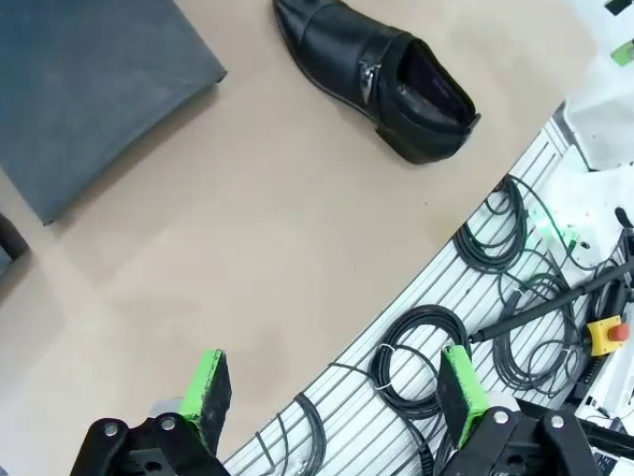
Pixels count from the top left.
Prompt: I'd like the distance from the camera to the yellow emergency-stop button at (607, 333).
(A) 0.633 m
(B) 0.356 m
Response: A

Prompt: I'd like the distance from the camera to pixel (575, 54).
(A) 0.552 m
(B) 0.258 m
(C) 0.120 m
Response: A

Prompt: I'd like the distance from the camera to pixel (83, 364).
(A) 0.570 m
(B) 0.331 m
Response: B

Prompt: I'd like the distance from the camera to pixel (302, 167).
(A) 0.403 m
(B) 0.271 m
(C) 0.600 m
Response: A

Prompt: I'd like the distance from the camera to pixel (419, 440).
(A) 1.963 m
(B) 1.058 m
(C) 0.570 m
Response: C

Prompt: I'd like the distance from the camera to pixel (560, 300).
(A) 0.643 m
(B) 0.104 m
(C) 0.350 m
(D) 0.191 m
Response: A

